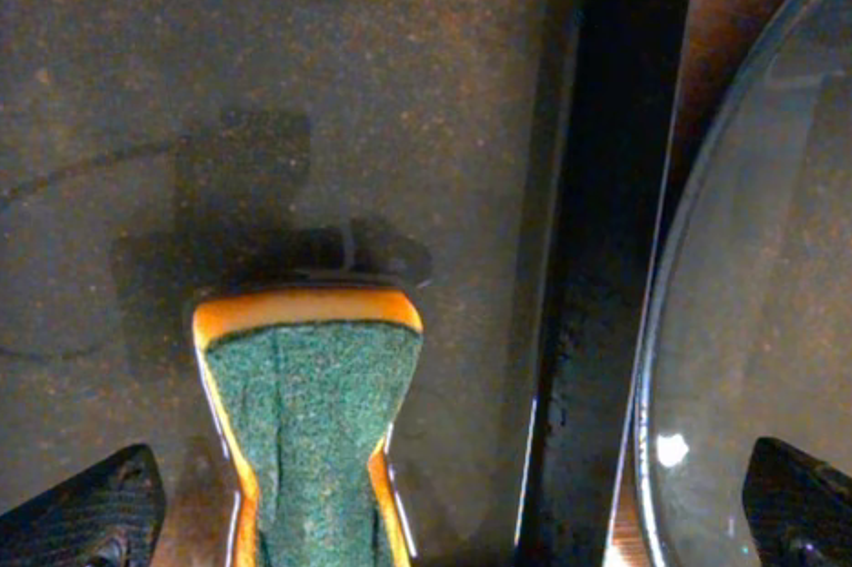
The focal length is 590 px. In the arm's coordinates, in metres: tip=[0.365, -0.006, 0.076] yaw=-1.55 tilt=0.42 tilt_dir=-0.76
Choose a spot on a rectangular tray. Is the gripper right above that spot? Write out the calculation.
Rectangular tray: pixel (90, 154)
Spot straight below the gripper: (390, 374)
Offset right in the picture ~ -0.068 m
Offset up in the picture ~ 0.052 m
Picture right, in the arm's axes = (cos(yaw), sin(yaw)) = (cos(-1.55), sin(-1.55)) = (0.021, -1.000)
Picture up, in the arm's axes = (-sin(yaw), cos(yaw)) = (1.000, 0.021)
Move = offset right * picture right + offset up * picture up = -0.068 * (0.021, -1.000) + 0.052 * (1.000, 0.021) = (0.051, 0.069) m
Goal = tip + move = (0.365, -0.006) + (0.051, 0.069) = (0.416, 0.063) m
Distance to move = sqrt(0.051**2 + 0.069**2) = 0.086 m
Lined up (within 0.02 m)? 0.086 >= 0.02, so no
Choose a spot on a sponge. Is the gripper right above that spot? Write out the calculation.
Sponge: pixel (311, 420)
Spot straight below the gripper: (390, 374)
Offset right in the picture ~ -0.019 m
Offset up in the picture ~ -0.009 m
Picture right, in the arm's axes = (cos(yaw), sin(yaw)) = (cos(-1.55), sin(-1.55)) = (0.021, -1.000)
Picture up, in the arm's axes = (-sin(yaw), cos(yaw)) = (1.000, 0.021)
Move = offset right * picture right + offset up * picture up = -0.019 * (0.021, -1.000) + (-0.009) * (1.000, 0.021) = (-0.009, 0.019) m
Goal = tip + move = (0.365, -0.006) + (-0.009, 0.019) = (0.356, 0.013) m
Distance to move = sqrt((-0.009)**2 + 0.019**2) = 0.021 m
Lined up (within 0.02 m)? 0.021 >= 0.02, so no
